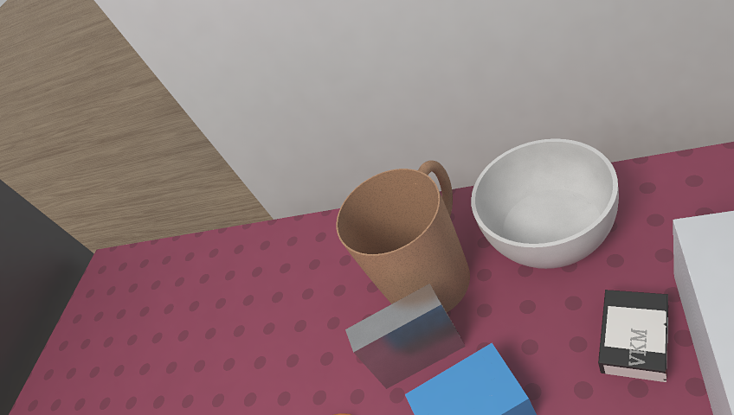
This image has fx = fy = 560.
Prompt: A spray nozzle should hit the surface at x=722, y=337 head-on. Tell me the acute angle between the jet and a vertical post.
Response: Around 0°

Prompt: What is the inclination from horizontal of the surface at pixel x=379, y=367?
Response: Around 90°

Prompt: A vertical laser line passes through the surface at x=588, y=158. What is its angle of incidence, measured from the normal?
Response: Around 86°

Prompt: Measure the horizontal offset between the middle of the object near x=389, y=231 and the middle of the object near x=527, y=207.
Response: Around 0.120 m

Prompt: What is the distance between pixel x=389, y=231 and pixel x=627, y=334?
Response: Around 0.214 m

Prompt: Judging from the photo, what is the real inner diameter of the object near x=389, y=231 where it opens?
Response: Around 0.085 m

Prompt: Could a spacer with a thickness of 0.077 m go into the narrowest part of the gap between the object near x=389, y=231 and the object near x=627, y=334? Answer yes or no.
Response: Yes

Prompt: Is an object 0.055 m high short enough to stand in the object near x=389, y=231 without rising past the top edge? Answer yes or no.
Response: Yes

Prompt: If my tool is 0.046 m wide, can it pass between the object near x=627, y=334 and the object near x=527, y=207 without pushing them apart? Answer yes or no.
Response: No

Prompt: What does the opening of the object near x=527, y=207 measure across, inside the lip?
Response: Around 0.110 m

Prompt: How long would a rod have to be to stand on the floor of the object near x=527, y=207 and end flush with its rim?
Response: Around 0.050 m

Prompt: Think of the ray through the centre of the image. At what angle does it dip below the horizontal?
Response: Around 43°

